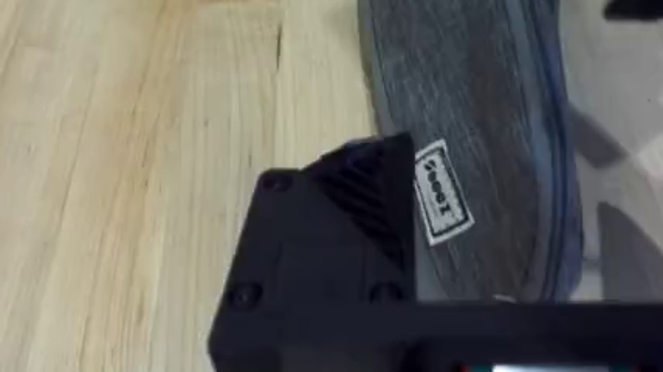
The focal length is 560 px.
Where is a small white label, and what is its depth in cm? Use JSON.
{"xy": [446, 216], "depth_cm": 21.4}
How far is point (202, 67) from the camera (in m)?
0.30
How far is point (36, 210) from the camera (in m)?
0.25
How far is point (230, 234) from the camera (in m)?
0.25
